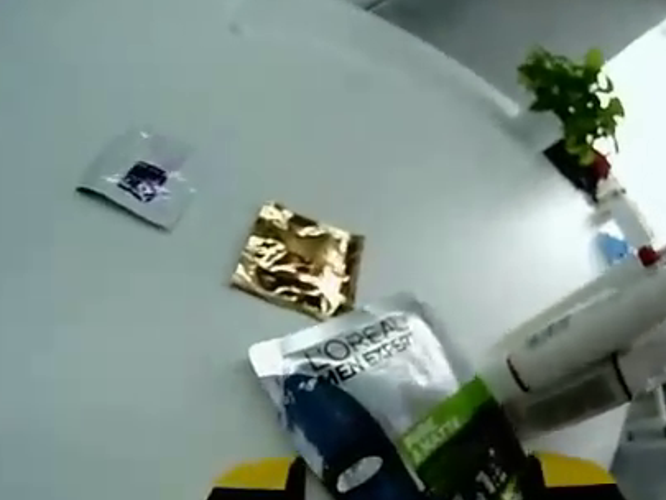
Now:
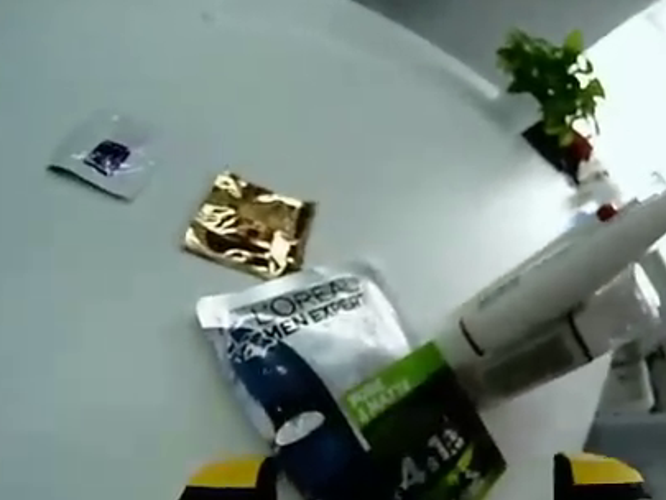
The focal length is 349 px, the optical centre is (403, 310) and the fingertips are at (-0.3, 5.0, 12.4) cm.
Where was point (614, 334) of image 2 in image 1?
[652, 375]
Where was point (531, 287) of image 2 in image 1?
[581, 330]
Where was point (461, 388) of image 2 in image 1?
[507, 423]
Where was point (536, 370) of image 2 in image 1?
[577, 406]
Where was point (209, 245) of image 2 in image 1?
[259, 283]
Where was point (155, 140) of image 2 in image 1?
[191, 162]
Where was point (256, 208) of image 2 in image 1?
[304, 241]
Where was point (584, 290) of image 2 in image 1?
[629, 334]
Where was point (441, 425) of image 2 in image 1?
[487, 459]
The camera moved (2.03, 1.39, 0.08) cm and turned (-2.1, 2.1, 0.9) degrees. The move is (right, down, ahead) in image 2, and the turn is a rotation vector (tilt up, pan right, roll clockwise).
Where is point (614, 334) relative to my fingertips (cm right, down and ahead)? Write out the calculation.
In image 1: (652, 375)
Lens distortion: too large to triangulate
Estimated depth ≈ 14.8 cm
Right of the camera ≈ 10.3 cm
Down from the camera ≈ 1.2 cm
From the fingertips = (right, down, depth) - fingertips = (10.3, 1.2, 14.8) - (-0.3, 5.0, 12.4) = (10.6, -3.8, 2.4) cm
Would the fingertips close on that exact spot? no
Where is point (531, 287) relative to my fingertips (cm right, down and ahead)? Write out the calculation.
In image 1: (581, 330)
Lens distortion: too large to triangulate
Estimated depth ≈ 15.6 cm
Right of the camera ≈ 6.0 cm
Down from the camera ≈ -1.1 cm
From the fingertips = (right, down, depth) - fingertips = (6.0, -1.1, 15.6) - (-0.3, 5.0, 12.4) = (6.3, -6.1, 3.2) cm
Would the fingertips close on that exact spot? no
